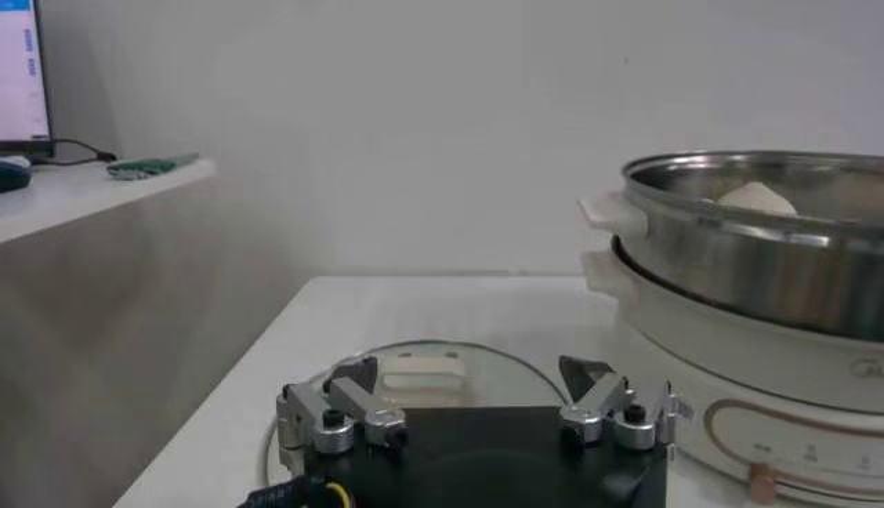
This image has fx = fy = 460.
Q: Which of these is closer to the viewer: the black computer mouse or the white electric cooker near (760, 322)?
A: the white electric cooker
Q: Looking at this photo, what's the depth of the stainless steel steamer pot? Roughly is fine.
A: 27 cm
